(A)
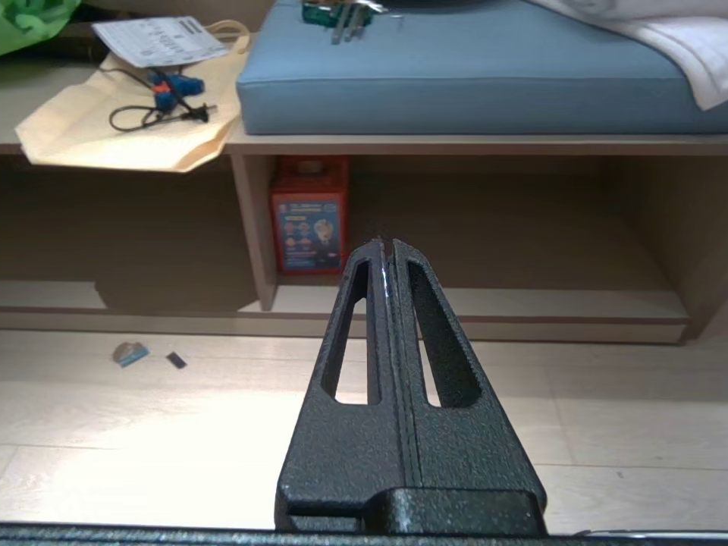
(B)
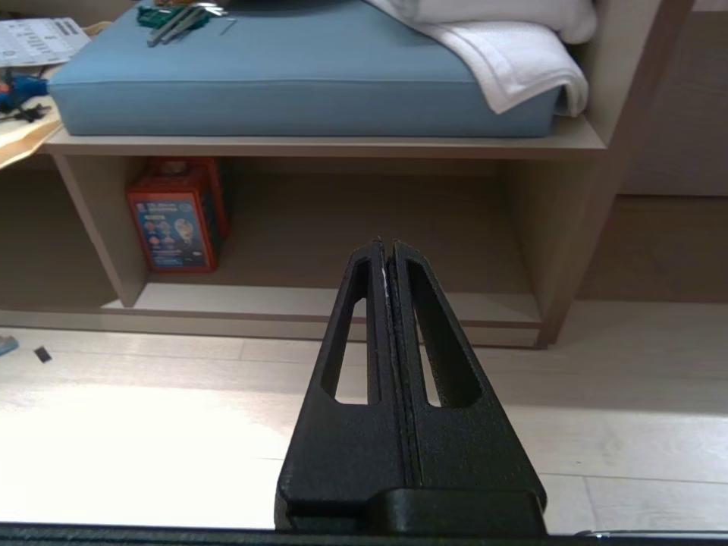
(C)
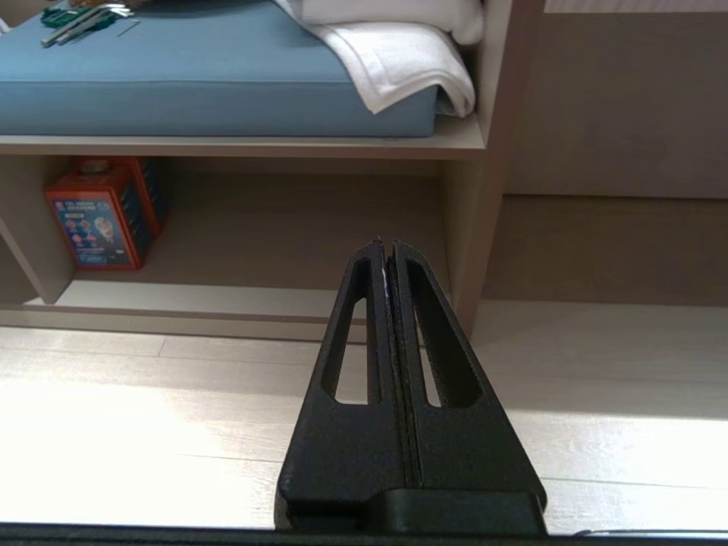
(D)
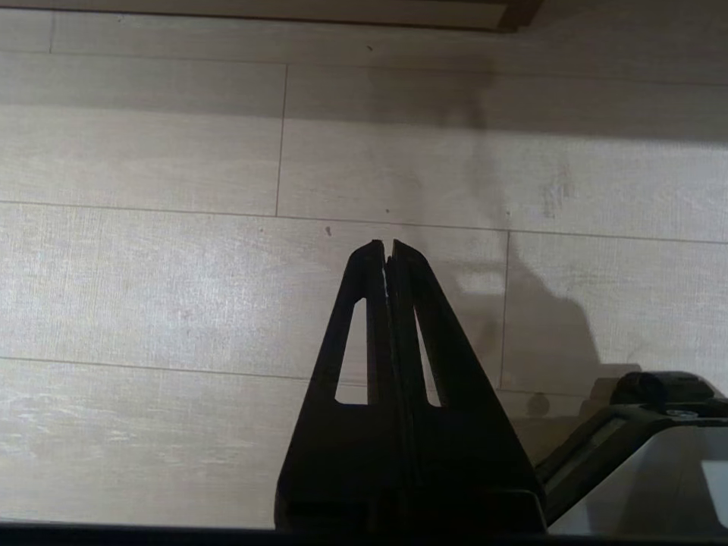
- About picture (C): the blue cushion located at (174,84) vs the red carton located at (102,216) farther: the red carton
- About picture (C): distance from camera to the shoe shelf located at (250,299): 0.955 m
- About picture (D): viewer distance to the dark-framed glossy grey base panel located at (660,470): 0.358 m
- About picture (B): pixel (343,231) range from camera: 1.104 m
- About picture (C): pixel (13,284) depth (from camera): 0.982 m
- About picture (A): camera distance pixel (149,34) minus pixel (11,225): -0.201 m
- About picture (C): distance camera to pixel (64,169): 0.947 m
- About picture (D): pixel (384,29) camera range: 0.621 m
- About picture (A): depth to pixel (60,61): 0.927 m
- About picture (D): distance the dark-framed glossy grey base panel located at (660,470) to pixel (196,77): 0.628 m
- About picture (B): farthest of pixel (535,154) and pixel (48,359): pixel (48,359)
